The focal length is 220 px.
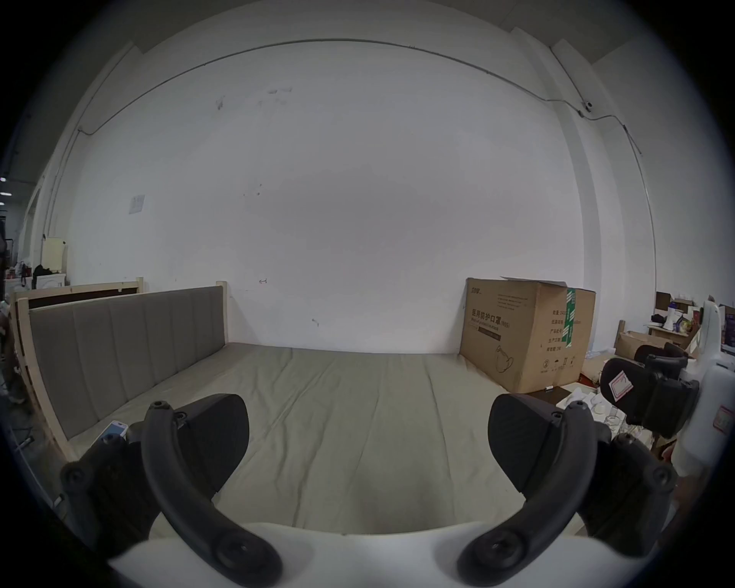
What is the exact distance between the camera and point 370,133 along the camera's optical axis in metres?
1.16

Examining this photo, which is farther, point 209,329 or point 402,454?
point 209,329

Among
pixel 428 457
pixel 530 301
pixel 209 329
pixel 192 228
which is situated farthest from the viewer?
pixel 192 228

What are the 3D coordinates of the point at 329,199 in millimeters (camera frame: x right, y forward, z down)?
(-228, 1186, -562)

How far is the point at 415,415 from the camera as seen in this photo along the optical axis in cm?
63.7

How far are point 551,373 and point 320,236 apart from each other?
1.42 m

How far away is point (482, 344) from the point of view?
1.07 meters

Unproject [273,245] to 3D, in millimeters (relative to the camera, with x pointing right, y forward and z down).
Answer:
(-557, 1185, -292)

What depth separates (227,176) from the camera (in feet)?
3.66

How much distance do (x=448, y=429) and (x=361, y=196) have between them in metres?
1.22

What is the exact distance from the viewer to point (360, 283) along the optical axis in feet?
4.08

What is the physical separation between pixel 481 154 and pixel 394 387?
1.61 metres

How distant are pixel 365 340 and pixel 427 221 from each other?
80.7 cm

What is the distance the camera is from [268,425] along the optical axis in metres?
0.52

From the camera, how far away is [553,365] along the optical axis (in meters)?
0.73

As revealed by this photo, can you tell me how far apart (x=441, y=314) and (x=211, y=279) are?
58.25 inches

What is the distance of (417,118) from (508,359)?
5.245 ft

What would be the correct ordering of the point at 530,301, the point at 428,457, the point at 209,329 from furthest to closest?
the point at 209,329 → the point at 530,301 → the point at 428,457

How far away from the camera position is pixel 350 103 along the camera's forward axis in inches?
44.54

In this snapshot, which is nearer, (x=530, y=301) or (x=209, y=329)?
(x=530, y=301)

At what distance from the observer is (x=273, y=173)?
114.3cm

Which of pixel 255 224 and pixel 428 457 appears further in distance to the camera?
pixel 255 224

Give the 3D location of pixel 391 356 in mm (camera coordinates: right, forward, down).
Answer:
(137, 1212, 355)
